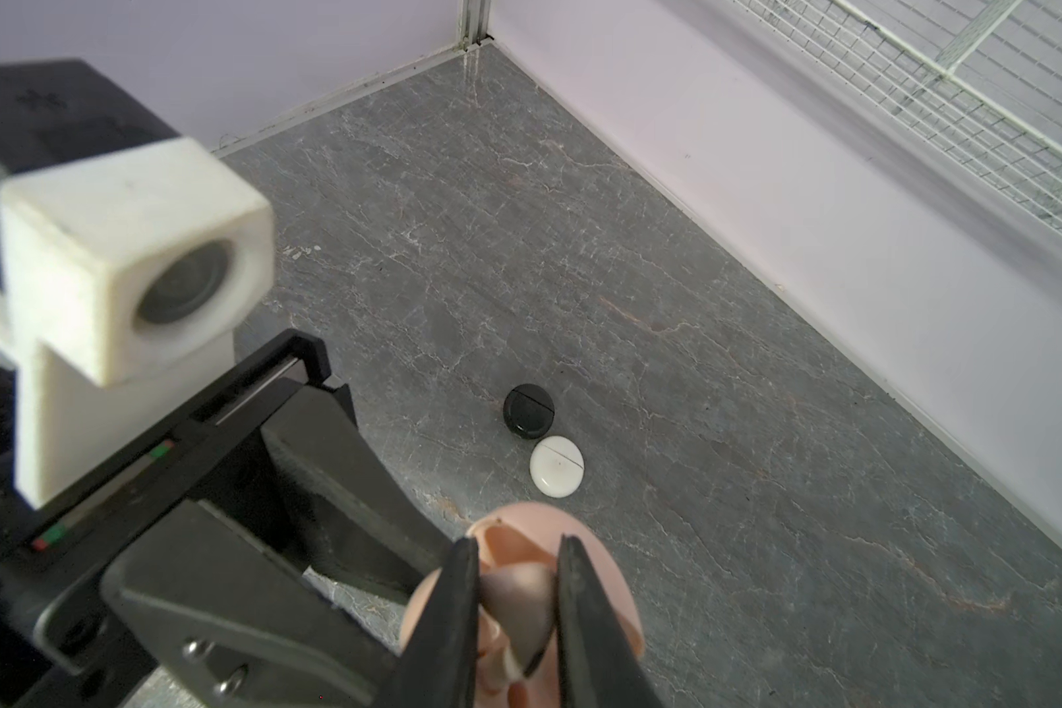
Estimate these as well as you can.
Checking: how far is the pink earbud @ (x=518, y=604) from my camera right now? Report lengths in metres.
Looks like 0.09 m.
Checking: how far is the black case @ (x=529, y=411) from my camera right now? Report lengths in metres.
Looks like 0.42 m.
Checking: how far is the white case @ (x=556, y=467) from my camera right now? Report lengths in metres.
Looks like 0.40 m.
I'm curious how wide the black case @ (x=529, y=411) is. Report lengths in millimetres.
Just about 50 mm.
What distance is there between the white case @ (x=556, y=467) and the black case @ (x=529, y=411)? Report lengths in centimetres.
Best guess: 5 cm.
